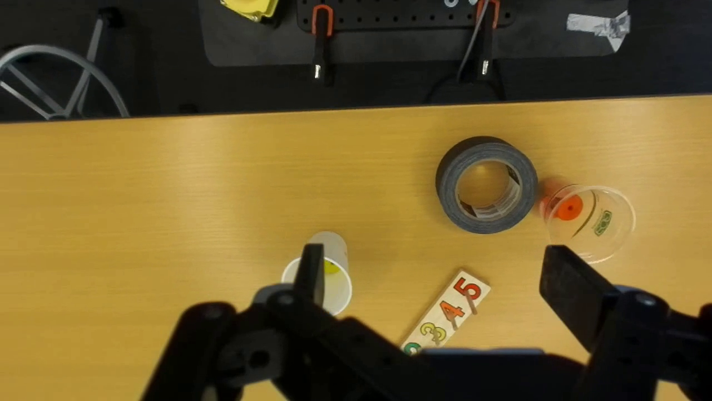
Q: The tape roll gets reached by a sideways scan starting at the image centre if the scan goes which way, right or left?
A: right
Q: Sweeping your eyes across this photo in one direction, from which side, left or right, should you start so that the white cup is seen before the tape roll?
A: left
